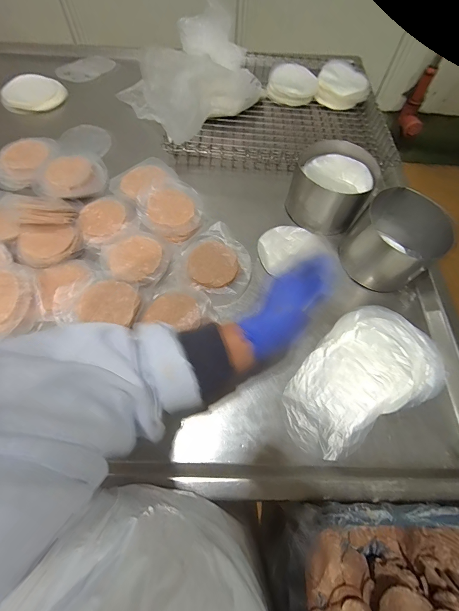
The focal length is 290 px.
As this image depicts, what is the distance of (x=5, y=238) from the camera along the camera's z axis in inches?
19.74

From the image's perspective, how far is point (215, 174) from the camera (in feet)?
2.153

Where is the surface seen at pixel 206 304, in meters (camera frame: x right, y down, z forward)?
(-0.037, -0.001, 0.473)

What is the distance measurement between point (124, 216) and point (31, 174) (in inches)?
9.16

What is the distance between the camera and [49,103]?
724 millimetres

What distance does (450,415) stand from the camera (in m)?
0.435

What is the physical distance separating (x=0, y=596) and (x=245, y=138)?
79.8cm

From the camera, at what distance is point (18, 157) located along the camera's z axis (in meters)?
0.593

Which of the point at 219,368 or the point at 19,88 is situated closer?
the point at 219,368

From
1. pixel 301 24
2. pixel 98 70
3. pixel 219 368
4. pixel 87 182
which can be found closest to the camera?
pixel 219 368

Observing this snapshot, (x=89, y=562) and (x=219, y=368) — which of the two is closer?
(x=89, y=562)

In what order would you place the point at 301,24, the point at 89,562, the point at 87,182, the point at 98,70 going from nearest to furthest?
1. the point at 89,562
2. the point at 87,182
3. the point at 98,70
4. the point at 301,24

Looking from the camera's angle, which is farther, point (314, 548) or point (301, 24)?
point (301, 24)

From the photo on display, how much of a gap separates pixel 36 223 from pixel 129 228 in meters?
0.157

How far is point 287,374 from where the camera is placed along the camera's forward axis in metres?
0.451

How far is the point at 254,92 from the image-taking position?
668mm

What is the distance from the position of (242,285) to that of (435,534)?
0.533 m

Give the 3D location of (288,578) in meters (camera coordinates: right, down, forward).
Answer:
(0.064, 0.299, 0.316)

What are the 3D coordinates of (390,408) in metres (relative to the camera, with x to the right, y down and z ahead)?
(0.231, 0.147, 0.414)

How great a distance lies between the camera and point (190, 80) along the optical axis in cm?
51.0

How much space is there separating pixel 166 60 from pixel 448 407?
71.3cm

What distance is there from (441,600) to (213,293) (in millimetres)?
543

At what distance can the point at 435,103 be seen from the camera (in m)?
1.785
